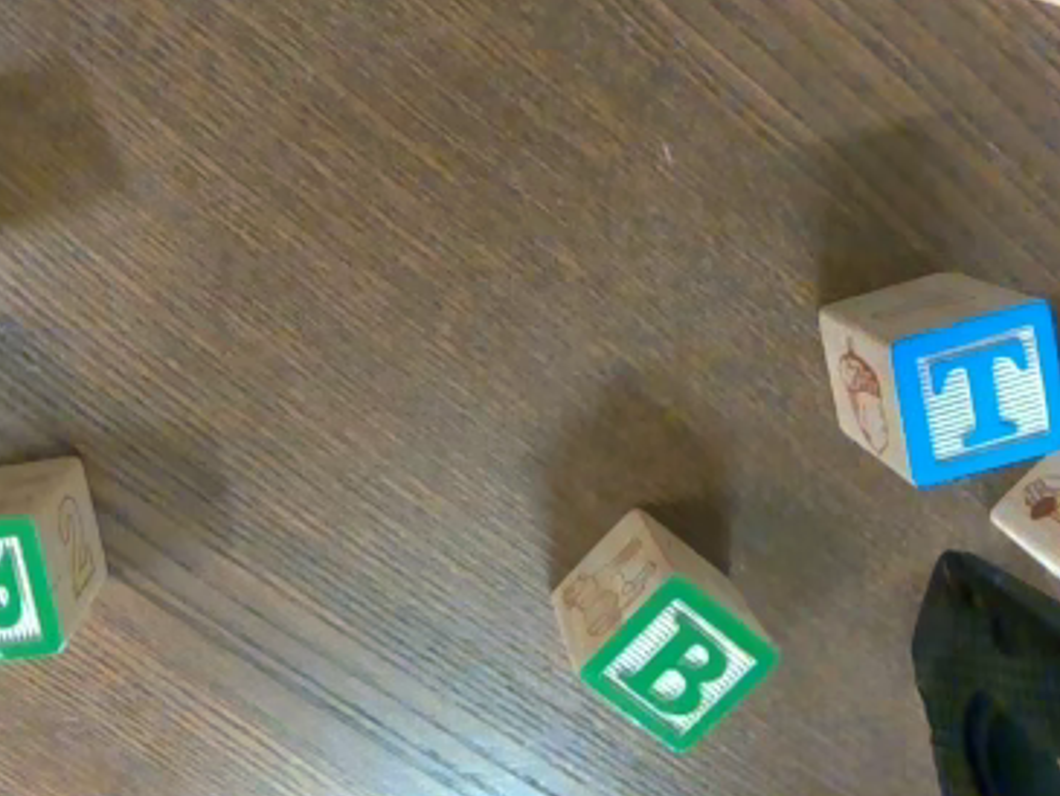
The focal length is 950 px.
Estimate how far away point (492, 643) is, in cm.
22.0
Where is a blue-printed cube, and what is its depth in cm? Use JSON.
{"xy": [939, 347], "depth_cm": 17.4}
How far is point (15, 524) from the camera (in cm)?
18.2
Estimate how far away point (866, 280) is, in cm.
20.4
